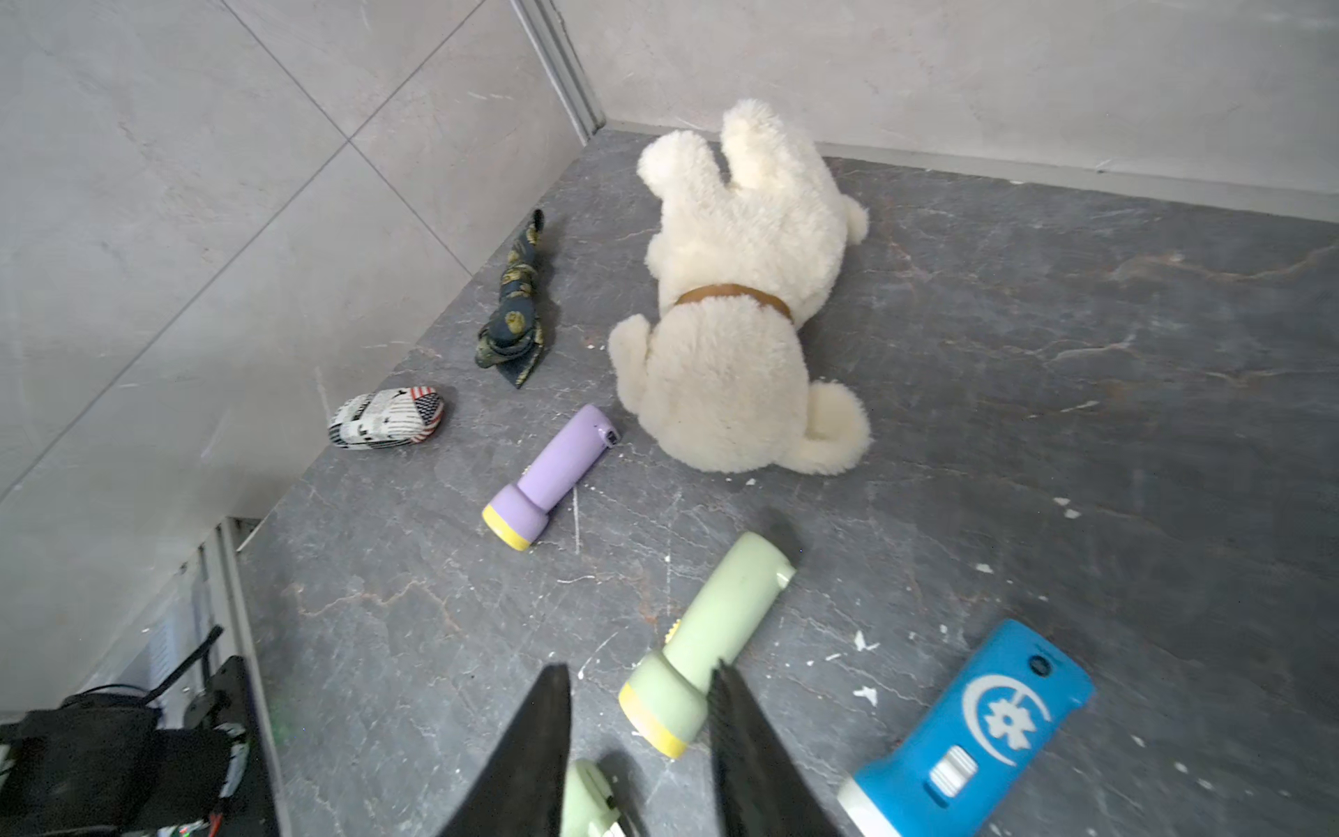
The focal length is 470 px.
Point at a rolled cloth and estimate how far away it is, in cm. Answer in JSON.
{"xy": [518, 296], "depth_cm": 49.9}
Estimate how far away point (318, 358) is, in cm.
61.1
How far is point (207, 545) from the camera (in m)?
0.599
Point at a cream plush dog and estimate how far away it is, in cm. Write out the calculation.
Location: (738, 327)
Endpoints: (736, 103), (740, 473)
Apparent size = √((740 − 736)² + (473 − 103)²) = 370 px
Real size ≈ 23.8 cm
Distance from the camera = focal length × real size / apparent size = 470 × 23.8 / 370 = 30.2 cm
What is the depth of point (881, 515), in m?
0.286
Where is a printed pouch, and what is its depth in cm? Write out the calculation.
Location: (387, 416)
Endpoints: (382, 390), (389, 446)
Apparent size = √((389 − 382)² + (446 − 390)²) = 56 px
Real size ≈ 6.2 cm
Distance from the camera = focal length × real size / apparent size = 470 × 6.2 / 56 = 52.0 cm
